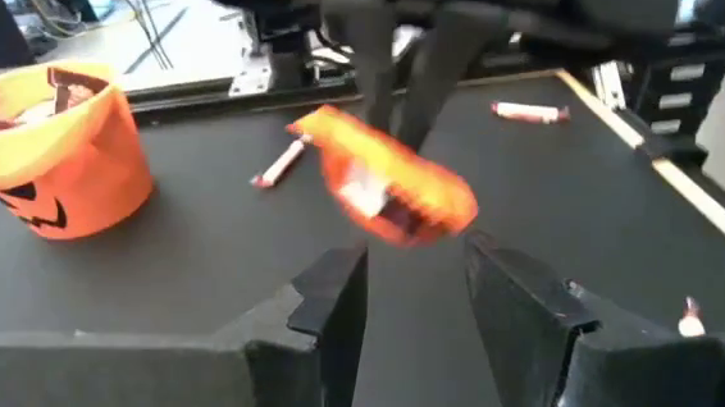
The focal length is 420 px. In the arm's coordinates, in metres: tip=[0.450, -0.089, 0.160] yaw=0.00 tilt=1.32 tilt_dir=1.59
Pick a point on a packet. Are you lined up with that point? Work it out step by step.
Packet: pixel (382, 183)
Spot straight below the gripper: below the picture
Gap right in the picture ≈ -0.009 m
Gap up in the picture ≈ 0.018 m
Picture right, in the arm's axes = (cos(yaw), sin(yaw)) = (cos(0.00), sin(0.00)) = (1.000, 0.000)
Picture up, in the arm's axes = (-sin(yaw), cos(yaw)) = (0.000, 1.000)
Move = gap right × picture right + gap up × picture up = -0.009 × (1.000, 0.000) + 0.018 × (0.000, 1.000) = (-0.009, 0.018) m
Target = tip + move = (0.450, -0.089) + (-0.009, 0.018) = (0.441, -0.071) m
Distance to move = √((-0.009)² + 0.018²) = 0.02012 m
Lined up (within 0.02 m)? 0.02012 ≥ 0.02, so no
